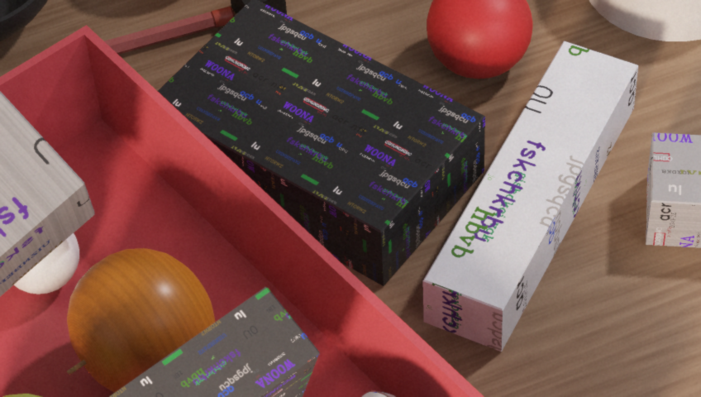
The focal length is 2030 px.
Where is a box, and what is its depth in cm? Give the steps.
Location: (529, 196)
Endpoints: (487, 170), (574, 217)
Apparent size = √((574 − 487)² + (217 − 170)²) = 99 px
Actual size ≈ 5.7 cm
Distance from the camera = focal length × actual size / apparent size = 2030 × 5.7 / 99 = 116.9 cm
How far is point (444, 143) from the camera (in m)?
1.100
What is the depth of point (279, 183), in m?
1.095
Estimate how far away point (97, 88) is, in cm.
115.9
